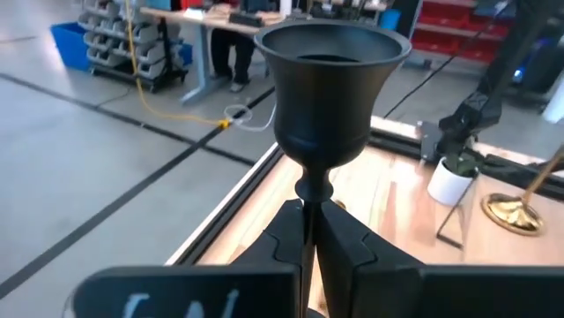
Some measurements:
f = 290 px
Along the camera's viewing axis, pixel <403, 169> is 2.2 feet out.
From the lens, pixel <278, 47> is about 0.3 feet away.
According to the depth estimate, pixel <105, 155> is 6.6 feet from the camera.
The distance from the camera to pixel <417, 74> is 13.1 feet.
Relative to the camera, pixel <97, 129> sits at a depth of 7.5 feet.
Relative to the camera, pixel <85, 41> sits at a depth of 9.6 feet.
